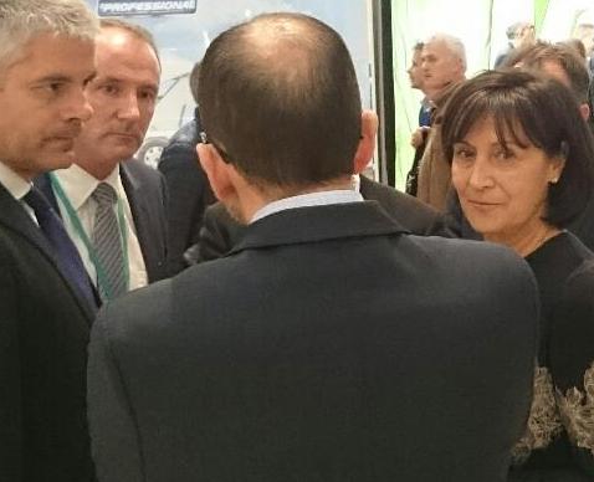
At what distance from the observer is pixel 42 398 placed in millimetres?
1259

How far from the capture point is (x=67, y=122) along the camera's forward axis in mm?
1329

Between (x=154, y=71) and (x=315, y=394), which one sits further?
(x=154, y=71)

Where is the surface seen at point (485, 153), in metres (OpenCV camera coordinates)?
(0.30, -0.14, 1.57)

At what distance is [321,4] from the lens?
17.1ft

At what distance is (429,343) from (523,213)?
25.3 inches

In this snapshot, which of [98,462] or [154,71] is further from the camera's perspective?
[154,71]

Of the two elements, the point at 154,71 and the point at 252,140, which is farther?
the point at 154,71

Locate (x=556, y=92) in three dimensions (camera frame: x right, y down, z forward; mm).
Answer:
(414, -237, 1565)

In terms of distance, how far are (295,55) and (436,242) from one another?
25cm

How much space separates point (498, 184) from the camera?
1.54 meters

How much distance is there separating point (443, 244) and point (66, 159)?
0.60 m

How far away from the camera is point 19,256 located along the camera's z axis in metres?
1.21

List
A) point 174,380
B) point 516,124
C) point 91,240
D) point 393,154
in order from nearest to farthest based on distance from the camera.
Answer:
1. point 174,380
2. point 516,124
3. point 91,240
4. point 393,154

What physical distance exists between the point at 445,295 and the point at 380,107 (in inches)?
168

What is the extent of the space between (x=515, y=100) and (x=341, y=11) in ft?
12.4

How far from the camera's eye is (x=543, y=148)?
1534 millimetres

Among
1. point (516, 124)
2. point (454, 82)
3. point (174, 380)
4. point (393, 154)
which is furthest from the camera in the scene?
point (393, 154)

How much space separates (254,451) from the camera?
0.93 m

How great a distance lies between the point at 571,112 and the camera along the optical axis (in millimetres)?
1558

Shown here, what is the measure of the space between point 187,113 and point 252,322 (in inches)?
182

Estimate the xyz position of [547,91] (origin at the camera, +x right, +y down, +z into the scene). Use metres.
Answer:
(0.40, -0.24, 1.56)

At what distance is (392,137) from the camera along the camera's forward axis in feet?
17.1
